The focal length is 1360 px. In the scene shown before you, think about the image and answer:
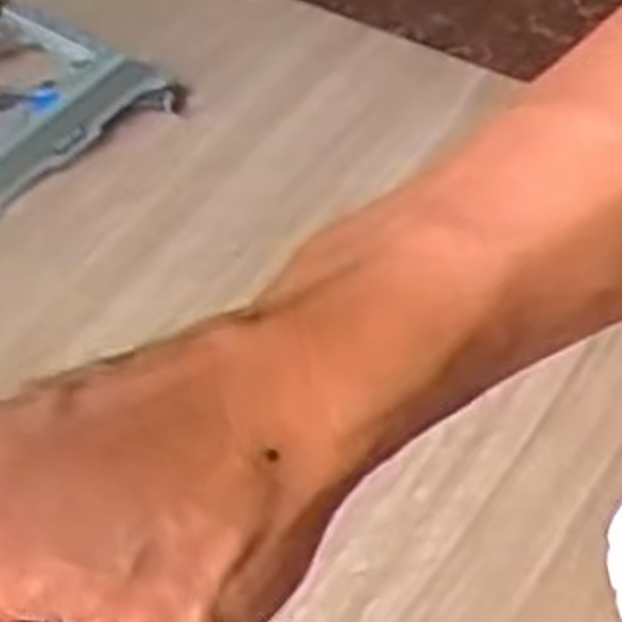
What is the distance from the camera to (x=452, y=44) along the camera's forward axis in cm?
102.9

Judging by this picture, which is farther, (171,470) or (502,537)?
(502,537)

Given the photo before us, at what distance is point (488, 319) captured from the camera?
28.0 cm

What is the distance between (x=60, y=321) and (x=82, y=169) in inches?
5.22

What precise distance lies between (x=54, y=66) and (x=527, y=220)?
29.33 inches

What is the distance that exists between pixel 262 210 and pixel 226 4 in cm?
23.9

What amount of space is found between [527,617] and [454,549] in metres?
0.051

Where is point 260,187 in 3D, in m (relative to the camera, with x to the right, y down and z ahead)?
(-0.034, -0.083, 0.919)

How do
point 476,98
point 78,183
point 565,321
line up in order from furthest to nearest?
point 476,98, point 78,183, point 565,321

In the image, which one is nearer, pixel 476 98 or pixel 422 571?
pixel 422 571

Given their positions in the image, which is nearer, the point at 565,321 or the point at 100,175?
the point at 565,321

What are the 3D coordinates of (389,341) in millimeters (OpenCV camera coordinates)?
(17, 7, 286)

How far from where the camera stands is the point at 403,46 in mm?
1003

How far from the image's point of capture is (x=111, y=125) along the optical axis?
3.046 feet

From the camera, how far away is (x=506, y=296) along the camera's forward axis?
277 millimetres

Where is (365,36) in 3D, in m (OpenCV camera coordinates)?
(0.041, -0.202, 1.011)

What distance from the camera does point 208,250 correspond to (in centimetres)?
87.2

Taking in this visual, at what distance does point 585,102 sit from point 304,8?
77.8 centimetres

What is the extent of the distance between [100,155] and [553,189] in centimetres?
67.7

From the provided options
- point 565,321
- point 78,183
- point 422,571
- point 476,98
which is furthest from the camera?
point 476,98

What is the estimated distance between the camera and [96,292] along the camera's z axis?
2.769 ft

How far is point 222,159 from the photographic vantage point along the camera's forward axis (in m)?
0.925

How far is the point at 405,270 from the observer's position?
0.943 ft
